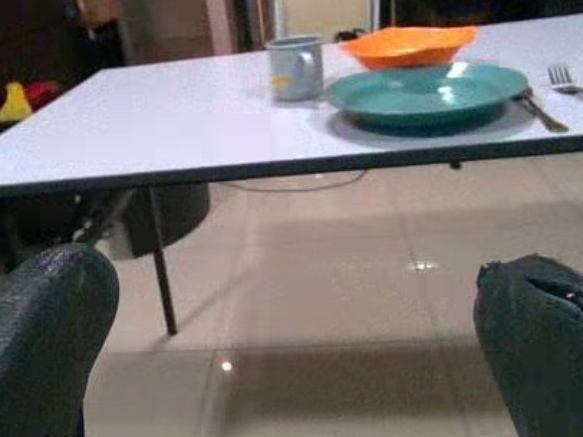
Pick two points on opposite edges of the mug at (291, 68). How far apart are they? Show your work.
True size ≈ 7.4 cm
Opposite edges: (270, 70), (322, 66)
Size in pixels = √((322 - 270)² + (70 - 66)²) = 52 px
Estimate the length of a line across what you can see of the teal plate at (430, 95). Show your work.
True size ≈ 21.5 cm
Opposite edges: (333, 105), (527, 87)
Size in pixels = √((527 - 333)² + (105 - 87)²) = 195 px
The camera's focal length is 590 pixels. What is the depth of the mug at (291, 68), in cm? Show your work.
Depth = focal length · true size / size in pixels = 590 · 7.4 / 52 = 84.0 cm
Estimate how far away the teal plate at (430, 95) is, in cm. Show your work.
Depth = focal length · true size / size in pixels = 590 · 21.5 / 195 = 65.1 cm
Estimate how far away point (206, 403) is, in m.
1.24
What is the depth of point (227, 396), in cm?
124.4
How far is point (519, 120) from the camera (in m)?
0.64
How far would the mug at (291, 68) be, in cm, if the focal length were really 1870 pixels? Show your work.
Depth = focal length · true size / size in pixels = 1870 · 7.4 / 52 = 266.1 cm
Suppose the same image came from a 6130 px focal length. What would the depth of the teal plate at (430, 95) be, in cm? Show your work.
Depth = focal length · true size / size in pixels = 6130 · 21.5 / 195 = 675.9 cm
